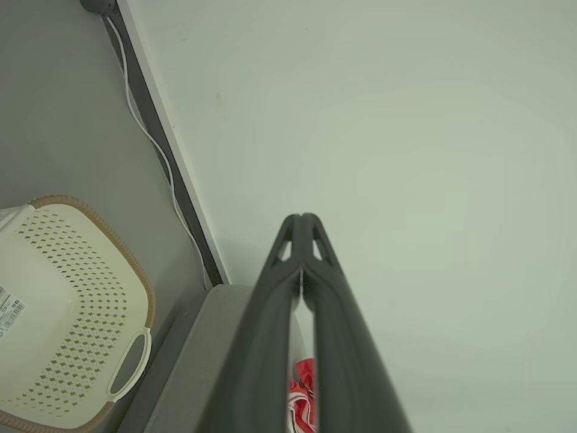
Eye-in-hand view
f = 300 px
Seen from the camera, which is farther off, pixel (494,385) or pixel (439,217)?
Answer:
Pixel (494,385)
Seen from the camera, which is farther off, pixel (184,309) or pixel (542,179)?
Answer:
Pixel (184,309)
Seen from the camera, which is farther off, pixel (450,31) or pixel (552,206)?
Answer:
Pixel (552,206)
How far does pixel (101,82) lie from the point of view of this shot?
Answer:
21.4 inches
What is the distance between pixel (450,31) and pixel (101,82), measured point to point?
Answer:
24.6 inches
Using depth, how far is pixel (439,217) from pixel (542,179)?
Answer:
8.3 inches
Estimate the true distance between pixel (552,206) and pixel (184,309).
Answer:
34.0 inches
